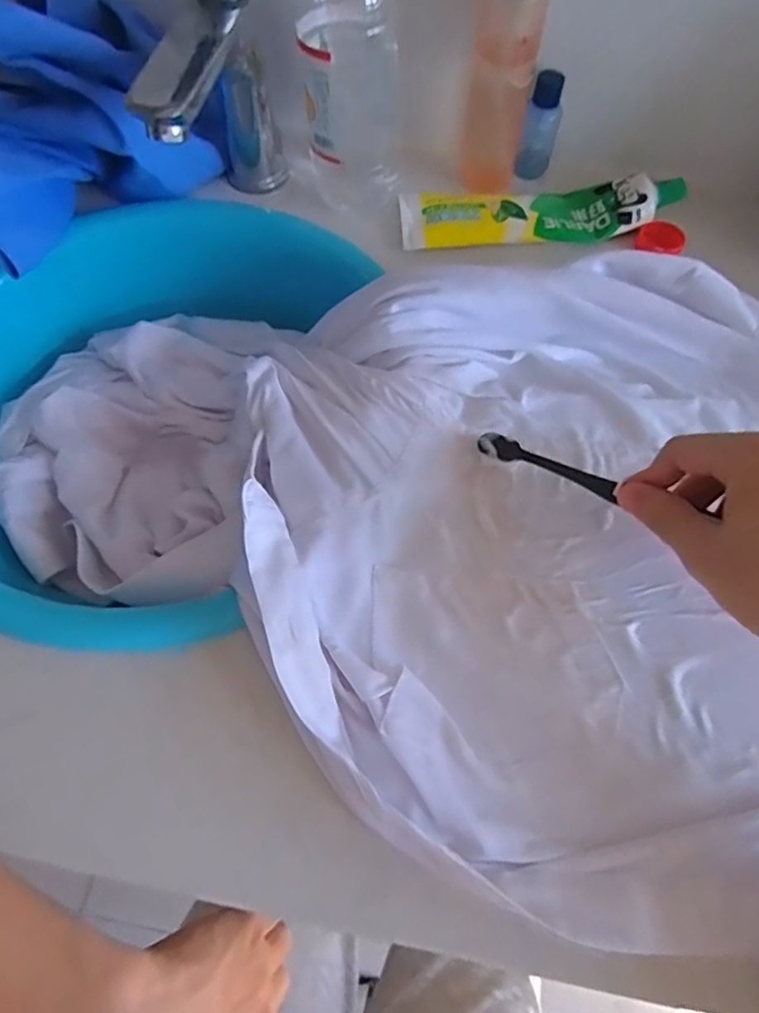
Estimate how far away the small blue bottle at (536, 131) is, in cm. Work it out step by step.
Endpoints: (553, 69), (529, 180)
Actual size ≈ 8.6 cm
Size in the image = √((553 - 529)² + (180 - 69)²) = 114 px
Focal length ≈ 610 px
Depth = focal length × actual size / size in the image = 610 × 8.6 / 114 = 46.0 cm
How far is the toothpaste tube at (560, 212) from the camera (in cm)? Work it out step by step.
Endpoints: (399, 221), (684, 198)
Actual size ≈ 21.1 cm
Size in the image = √((684 - 399)² + (221 - 198)²) = 286 px
Depth = focal length × actual size / size in the image = 610 × 21.1 / 286 = 45.0 cm
